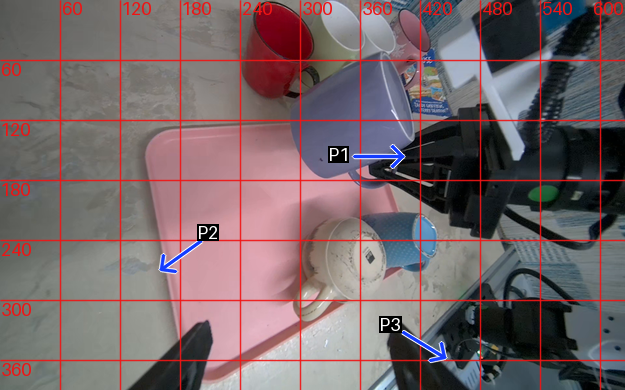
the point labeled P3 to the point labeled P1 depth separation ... 19.1cm
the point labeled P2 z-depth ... 23.9cm
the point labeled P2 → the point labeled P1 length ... 27.2cm
